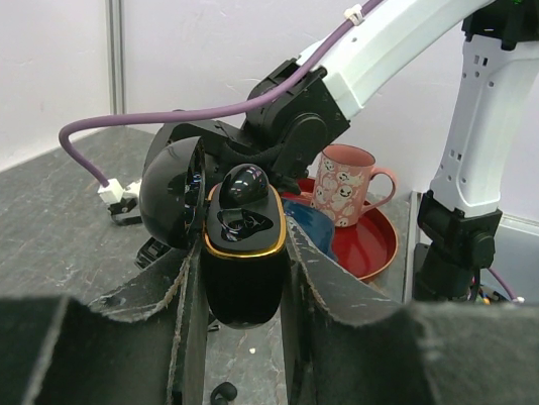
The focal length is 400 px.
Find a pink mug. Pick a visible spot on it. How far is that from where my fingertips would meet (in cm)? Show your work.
Where the fingertips would meet: at (246, 227), depth ≈ 14.9 cm
Pink mug: at (351, 184), depth ≈ 61.6 cm
Ahead = object depth − fingertip depth = 61.6 − 14.9 = 46.7 cm
Right of the fingertips ≈ 15.8 cm
Down from the fingertips ≈ -0.8 cm
Distance = √(ahead² + right² + down²) = √(46.7² + 15.8² + (-0.8)²) = 49.3 cm
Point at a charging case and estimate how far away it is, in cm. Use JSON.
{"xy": [243, 272], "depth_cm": 11.6}
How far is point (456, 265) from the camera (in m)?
0.488
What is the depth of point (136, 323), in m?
0.045
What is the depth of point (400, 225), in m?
0.699
